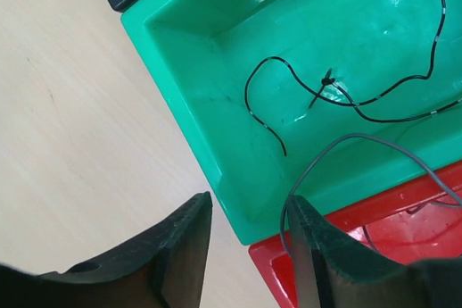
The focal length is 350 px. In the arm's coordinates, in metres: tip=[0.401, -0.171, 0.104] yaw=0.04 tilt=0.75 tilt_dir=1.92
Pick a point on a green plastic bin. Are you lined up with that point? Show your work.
Green plastic bin: at (322, 9)
Going straight down, the gripper lands at: (287, 164)
Error right in the image: about 0.020 m
Error up in the image: about 0.092 m
Image right, in the arm's axes = (cos(yaw), sin(yaw)) = (cos(0.04), sin(0.04)) = (0.999, 0.040)
Image up, in the arm's axes = (-sin(yaw), cos(yaw)) = (-0.040, 0.999)
Move = error right * image right + error up * image up = 0.020 * (0.999, 0.040) + 0.092 * (-0.040, 0.999) = (0.016, 0.093) m
Target = tip + move = (0.401, -0.171) + (0.016, 0.093) = (0.417, -0.078) m
Distance to move = sqrt(0.016^2 + 0.093^2) = 0.094 m
Lined up (within 0.02 m)? 0.094 >= 0.02, so no
